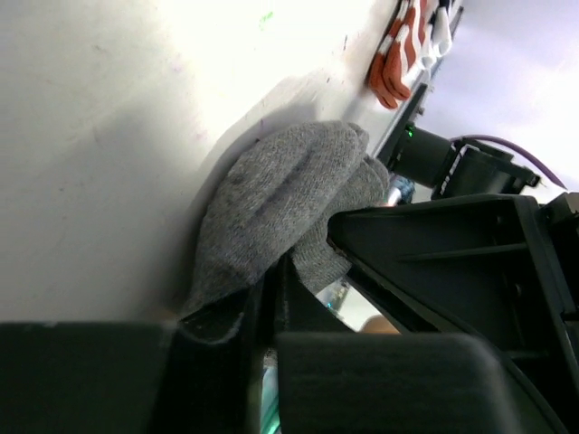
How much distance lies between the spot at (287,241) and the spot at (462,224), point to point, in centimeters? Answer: About 8.2 cm
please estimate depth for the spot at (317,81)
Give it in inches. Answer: About 5.3 in
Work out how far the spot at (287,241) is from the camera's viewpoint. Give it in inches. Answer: About 4.6 in
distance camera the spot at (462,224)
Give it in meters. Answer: About 0.150 m
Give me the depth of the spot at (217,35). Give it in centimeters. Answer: About 7.2 cm
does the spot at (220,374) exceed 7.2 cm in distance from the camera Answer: No
